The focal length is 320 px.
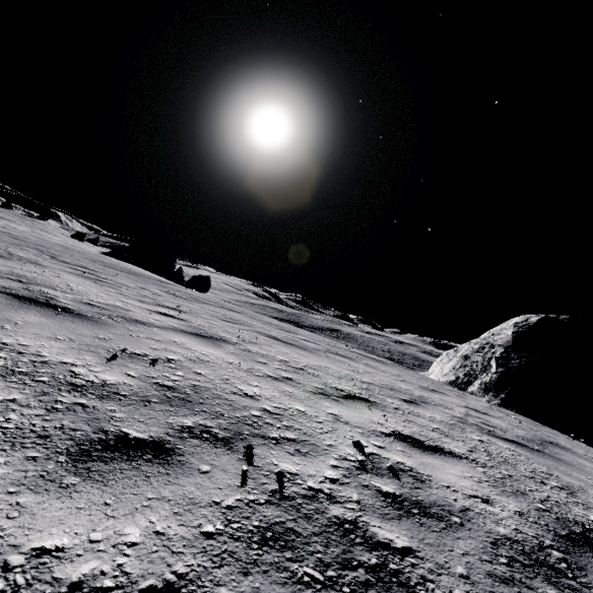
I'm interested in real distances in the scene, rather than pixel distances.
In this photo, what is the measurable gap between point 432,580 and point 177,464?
109 cm

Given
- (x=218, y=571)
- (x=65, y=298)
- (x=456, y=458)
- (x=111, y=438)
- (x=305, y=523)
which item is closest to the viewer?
(x=218, y=571)

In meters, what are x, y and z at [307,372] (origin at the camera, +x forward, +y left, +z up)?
(4.40, -0.15, -1.03)

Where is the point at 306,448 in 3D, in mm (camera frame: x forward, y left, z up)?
(1976, -62, -918)

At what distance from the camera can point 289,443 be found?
1979mm

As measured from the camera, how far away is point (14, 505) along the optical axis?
101cm

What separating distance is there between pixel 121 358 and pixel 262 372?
1449mm

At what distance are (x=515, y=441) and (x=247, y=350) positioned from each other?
3.83 m

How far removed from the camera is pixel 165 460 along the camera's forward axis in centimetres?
144

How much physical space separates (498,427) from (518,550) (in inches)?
149

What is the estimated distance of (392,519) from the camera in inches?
59.6

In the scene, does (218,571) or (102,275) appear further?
(102,275)

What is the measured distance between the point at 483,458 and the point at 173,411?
2.81m

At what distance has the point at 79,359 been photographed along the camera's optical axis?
2.27m

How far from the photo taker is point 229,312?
952cm

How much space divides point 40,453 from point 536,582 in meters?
2.08

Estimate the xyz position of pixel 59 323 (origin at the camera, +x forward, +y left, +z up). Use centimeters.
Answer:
(297, 211, -25)

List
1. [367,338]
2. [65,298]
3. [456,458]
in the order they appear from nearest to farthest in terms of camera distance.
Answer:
[456,458] < [65,298] < [367,338]

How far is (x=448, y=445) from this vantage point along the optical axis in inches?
121

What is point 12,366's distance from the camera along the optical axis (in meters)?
1.89

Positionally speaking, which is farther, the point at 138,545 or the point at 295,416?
the point at 295,416

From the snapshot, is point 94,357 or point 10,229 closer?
point 94,357

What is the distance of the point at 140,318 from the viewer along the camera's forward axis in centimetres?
433
